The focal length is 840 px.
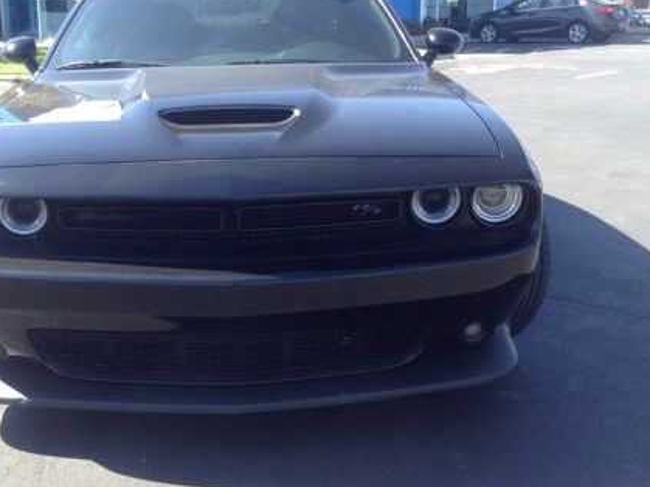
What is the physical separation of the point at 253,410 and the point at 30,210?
903mm

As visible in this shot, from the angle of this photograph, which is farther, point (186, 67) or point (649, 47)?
point (649, 47)

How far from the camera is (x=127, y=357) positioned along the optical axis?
258 cm

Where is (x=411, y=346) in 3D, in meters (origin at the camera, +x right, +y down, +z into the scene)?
(0.27, 0.33, 2.69)

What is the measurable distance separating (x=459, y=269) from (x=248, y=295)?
65cm

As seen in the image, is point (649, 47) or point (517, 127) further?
point (649, 47)

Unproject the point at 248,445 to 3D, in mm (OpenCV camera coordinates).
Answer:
(-255, 677, 2808)

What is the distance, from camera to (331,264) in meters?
2.49

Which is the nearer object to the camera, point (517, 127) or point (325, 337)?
point (325, 337)

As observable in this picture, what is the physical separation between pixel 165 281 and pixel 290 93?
94cm

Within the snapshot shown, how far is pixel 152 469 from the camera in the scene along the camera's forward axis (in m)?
2.67

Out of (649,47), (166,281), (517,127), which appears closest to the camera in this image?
(166,281)

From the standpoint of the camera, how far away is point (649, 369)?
349 centimetres

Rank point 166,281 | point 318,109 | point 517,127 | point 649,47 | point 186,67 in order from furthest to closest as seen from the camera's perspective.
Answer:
point 649,47 > point 517,127 > point 186,67 > point 318,109 > point 166,281

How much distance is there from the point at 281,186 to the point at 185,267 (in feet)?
1.20

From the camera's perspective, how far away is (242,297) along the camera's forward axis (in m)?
2.39

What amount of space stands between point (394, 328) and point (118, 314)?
32.9 inches

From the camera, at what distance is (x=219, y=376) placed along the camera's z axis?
2582mm

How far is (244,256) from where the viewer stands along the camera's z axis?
246 cm

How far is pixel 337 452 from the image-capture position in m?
2.78

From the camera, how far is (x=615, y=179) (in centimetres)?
682

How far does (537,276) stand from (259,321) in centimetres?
123

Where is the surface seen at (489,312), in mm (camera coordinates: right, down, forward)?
(517, 217, 2705)
